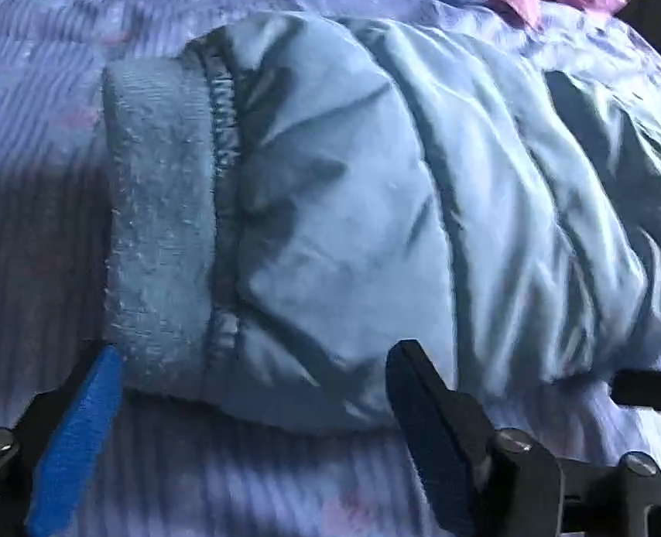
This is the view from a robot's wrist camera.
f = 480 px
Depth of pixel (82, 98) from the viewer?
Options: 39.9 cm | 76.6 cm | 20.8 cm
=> 20.8 cm
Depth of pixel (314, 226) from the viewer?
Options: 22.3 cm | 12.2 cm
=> 12.2 cm
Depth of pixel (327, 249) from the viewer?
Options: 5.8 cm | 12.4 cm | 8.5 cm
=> 12.4 cm
